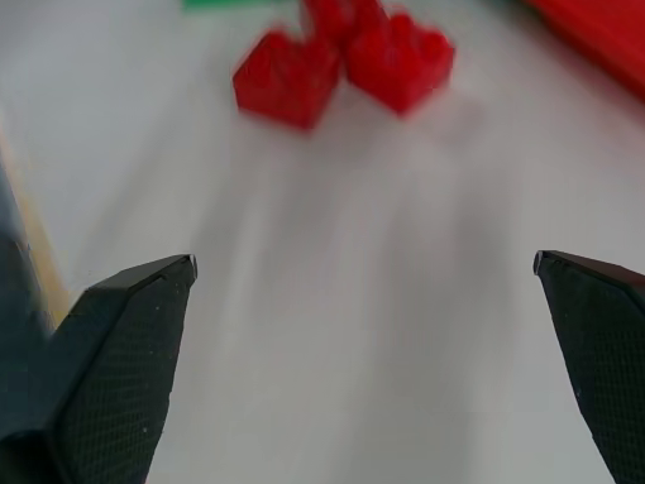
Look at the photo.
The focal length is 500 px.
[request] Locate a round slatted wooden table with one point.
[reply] not in frame
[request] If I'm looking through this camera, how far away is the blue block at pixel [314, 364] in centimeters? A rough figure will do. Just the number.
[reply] not in the image
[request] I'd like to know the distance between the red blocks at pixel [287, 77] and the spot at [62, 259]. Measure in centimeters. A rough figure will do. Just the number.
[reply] 10
